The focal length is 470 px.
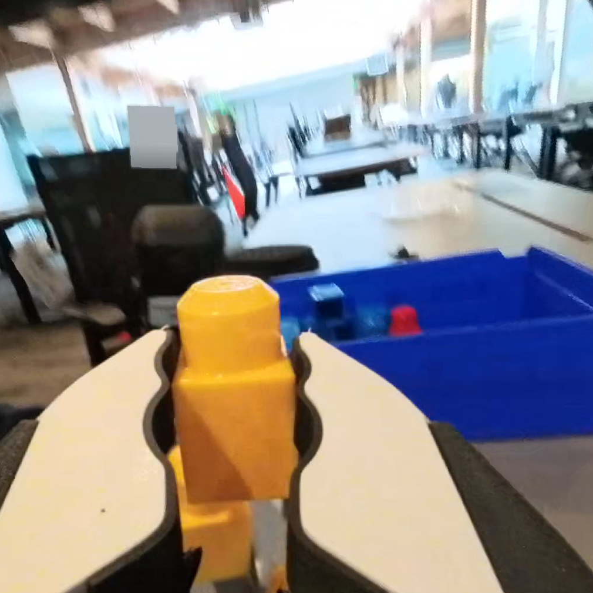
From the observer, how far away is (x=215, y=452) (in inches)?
4.61

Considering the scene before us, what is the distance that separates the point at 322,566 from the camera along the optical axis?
0.063 meters

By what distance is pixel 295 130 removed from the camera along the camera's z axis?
5.292 m

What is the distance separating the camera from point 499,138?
567.0cm

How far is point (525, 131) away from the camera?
5286mm

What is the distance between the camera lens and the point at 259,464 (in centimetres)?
11.9
